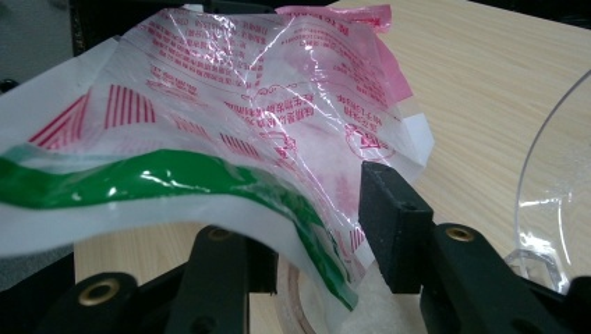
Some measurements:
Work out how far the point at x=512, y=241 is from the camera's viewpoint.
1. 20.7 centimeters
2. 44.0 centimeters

1

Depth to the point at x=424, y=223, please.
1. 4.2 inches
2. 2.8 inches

2

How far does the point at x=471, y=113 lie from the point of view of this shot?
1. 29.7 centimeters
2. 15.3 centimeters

1

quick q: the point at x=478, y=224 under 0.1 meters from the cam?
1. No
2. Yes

1

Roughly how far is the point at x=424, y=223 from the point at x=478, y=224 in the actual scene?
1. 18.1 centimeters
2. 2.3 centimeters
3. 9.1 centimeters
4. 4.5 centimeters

1

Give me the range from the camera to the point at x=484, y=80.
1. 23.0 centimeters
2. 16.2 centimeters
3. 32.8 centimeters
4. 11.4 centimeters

3

